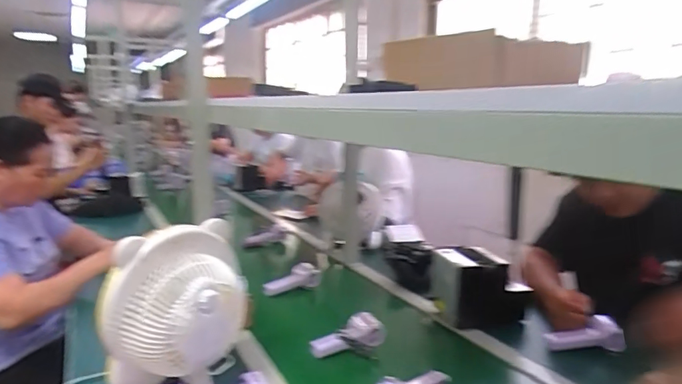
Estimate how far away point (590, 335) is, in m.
0.920
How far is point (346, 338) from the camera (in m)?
0.932
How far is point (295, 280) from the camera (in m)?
1.248
